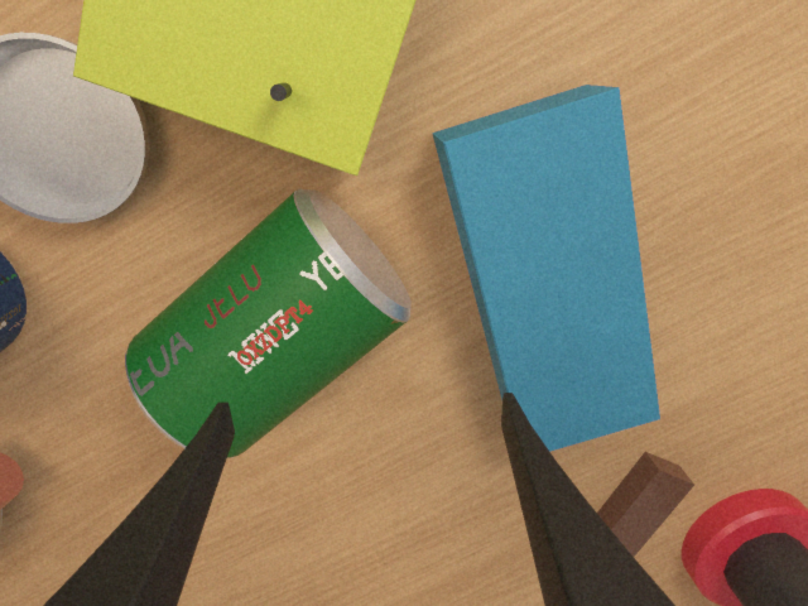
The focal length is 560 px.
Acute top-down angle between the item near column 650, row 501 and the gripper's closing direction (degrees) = 61
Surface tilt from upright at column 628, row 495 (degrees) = 1
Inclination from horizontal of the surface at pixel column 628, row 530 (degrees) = 0
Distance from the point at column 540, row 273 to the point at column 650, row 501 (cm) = 18.3
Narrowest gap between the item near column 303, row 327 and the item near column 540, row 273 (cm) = 3.2
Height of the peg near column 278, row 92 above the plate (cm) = 1.9
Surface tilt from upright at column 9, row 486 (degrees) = 0
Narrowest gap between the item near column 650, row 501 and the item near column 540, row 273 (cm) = 5.3
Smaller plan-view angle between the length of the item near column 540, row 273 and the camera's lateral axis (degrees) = 74
